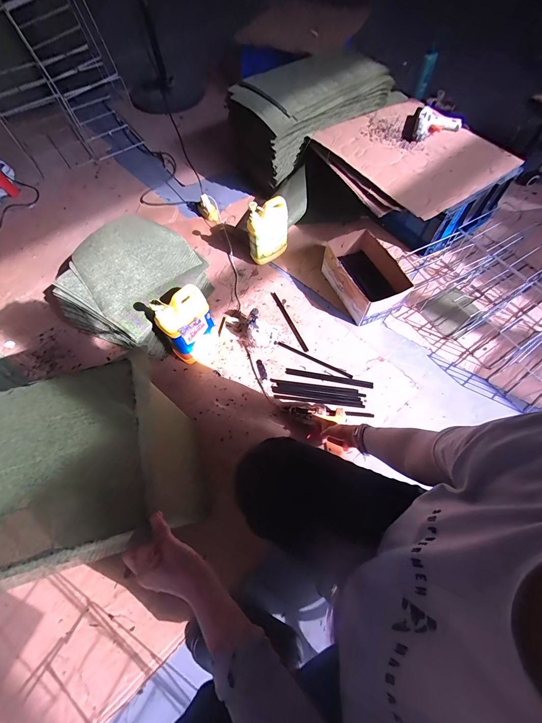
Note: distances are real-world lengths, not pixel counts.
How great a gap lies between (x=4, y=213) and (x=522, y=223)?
2.234m

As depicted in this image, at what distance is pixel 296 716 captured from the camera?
11.54 inches

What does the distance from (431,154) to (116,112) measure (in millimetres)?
1701

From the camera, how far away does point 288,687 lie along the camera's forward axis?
314mm

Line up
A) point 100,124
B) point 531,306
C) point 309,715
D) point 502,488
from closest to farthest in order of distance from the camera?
point 502,488
point 309,715
point 531,306
point 100,124

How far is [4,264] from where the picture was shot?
1203 millimetres

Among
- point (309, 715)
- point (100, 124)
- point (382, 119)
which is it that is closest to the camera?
point (309, 715)

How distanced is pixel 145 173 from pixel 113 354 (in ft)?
3.211

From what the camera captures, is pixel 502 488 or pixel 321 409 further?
pixel 321 409

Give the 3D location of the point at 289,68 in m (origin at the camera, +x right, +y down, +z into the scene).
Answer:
(0.059, -0.963, 0.960)

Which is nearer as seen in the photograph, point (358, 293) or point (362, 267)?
point (358, 293)

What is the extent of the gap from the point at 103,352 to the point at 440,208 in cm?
122.6

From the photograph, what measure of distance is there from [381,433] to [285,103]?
1142 millimetres

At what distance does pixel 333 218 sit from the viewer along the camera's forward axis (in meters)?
1.261

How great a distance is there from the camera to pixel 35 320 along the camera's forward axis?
3.478ft

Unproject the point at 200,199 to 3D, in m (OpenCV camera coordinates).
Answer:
(-0.304, -0.697, 1.259)

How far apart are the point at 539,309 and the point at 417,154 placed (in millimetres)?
696

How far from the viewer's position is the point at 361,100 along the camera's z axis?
110.5 centimetres

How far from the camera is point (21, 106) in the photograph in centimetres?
142.1

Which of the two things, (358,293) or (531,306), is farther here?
(531,306)

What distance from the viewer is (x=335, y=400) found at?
89.7 cm

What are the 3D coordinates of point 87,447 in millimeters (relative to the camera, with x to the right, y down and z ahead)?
(-281, 132, 449)

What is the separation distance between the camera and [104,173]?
4.654 ft
